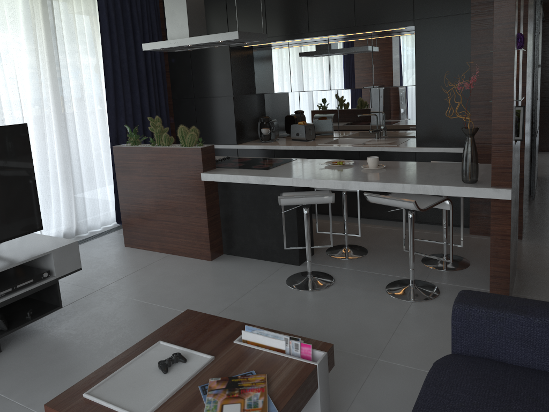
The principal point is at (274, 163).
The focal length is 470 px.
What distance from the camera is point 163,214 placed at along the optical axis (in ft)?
13.7

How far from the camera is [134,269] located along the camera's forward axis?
3905 mm

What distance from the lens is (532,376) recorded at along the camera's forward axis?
5.75 ft

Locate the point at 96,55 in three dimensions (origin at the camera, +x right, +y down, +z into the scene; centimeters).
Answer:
(-187, -114, 498)

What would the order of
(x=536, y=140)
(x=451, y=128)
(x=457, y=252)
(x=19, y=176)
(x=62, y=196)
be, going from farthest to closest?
(x=536, y=140), (x=62, y=196), (x=451, y=128), (x=457, y=252), (x=19, y=176)

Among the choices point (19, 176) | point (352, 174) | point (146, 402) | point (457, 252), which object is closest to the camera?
point (146, 402)

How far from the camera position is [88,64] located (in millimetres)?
4929

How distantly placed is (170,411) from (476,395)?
3.51ft

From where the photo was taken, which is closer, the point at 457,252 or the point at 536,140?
the point at 457,252

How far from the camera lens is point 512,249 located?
2.92 meters

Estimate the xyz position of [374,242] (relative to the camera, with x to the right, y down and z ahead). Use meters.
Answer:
(0.88, 0.69, 4.19)

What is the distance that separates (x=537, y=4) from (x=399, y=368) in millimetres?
4322

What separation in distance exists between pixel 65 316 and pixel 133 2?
11.8 ft

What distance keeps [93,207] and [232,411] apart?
3896 mm

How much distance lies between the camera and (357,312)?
2.96 m

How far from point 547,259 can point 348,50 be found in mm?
2791

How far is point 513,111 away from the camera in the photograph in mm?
2645

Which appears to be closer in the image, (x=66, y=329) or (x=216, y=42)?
(x=66, y=329)

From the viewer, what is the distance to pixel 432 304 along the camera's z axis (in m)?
2.99

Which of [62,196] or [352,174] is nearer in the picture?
[352,174]

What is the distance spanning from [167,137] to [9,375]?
210cm

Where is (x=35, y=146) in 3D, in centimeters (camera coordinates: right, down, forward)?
(-227, -17, 450)

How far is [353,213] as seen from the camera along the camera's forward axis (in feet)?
16.1
